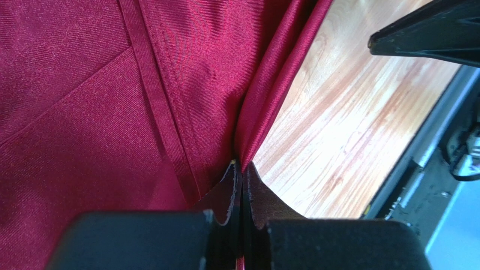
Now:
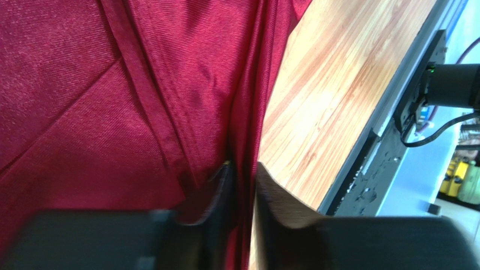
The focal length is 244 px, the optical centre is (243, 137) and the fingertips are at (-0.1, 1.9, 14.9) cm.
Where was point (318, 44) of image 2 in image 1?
[342, 68]
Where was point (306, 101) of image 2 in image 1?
[330, 123]
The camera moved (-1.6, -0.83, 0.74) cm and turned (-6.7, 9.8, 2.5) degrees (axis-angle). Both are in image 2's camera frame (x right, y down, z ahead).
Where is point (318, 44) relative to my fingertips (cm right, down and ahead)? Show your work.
Same point in image 1: (342, 68)
Lens distortion: small
Without the rotation = (342, 68) rotated by (6.7, -9.8, -2.5) degrees = (295, 37)
Parallax in x = 295 - 318 = -23 px
Pixels from centre = 295 - 243 = 52 px
Depth = (focal length · move right - pixels from centre · move ahead) / parallax = (244 · (-1.6) - 52 · 0.74) / (-23) = (-390.4 - 38.48) / (-23) = -428.88 / (-23) = 18.6 cm
Right of the camera = (x - centre x) · depth / focal length = (318 - 243) · 18.6 / 244 = 5.7 cm
Down from the camera = (y - centre y) · depth / focal length = (44 - 137) · 18.6 / 244 = -7.1 cm
From the fingertips = (right, down, depth) - fingertips = (5.7, -7.1, 18.6) - (-0.1, 1.9, 14.9) = (5.8, -9.0, 3.7) cm
Would closing now pinch that exact spot? no
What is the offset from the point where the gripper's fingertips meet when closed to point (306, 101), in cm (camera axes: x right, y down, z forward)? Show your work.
Same point in image 1: (330, 123)
Lens distortion: small
Without the rotation = (330, 123) rotated by (6.7, -9.8, -2.5) degrees = (285, 92)
Parallax in x = 285 - 306 = -21 px
Pixels from centre = 285 - 243 = 42 px
Depth = (focal length · move right - pixels from centre · move ahead) / parallax = (244 · (-1.6) - 42 · 0.74) / (-21) = (-390.4 - 31.08) / (-21) = -421.48 / (-21) = 20.1 cm
Right of the camera = (x - centre x) · depth / focal length = (306 - 243) · 20.1 / 244 = 5.2 cm
Down from the camera = (y - centre y) · depth / focal length = (101 - 137) · 20.1 / 244 = -3.0 cm
From the fingertips = (right, down, depth) - fingertips = (5.2, -3.0, 20.1) - (-0.1, 1.9, 14.9) = (5.3, -4.9, 5.2) cm
Would closing now pinch that exact spot? no
